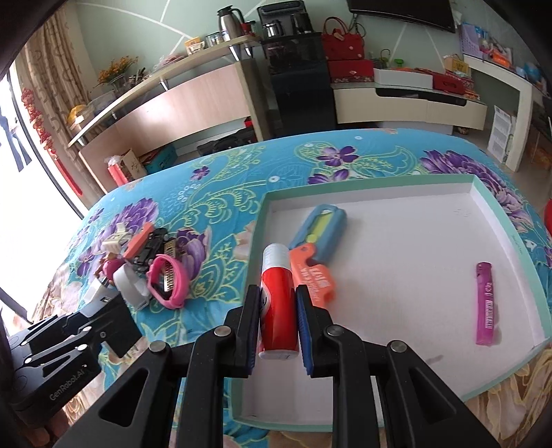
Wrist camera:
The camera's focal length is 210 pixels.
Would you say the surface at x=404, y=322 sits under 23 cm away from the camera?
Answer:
Yes.
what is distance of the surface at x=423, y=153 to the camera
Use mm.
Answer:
The surface at x=423, y=153 sits about 265 mm away.
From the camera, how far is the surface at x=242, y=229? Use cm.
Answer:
About 25.8 cm.
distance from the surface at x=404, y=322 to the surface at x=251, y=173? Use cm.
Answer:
Estimated: 29.3 cm.
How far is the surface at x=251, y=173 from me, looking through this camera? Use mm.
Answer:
Roughly 328 mm from the viewpoint.
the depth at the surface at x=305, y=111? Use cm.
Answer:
Its depth is about 106.5 cm.
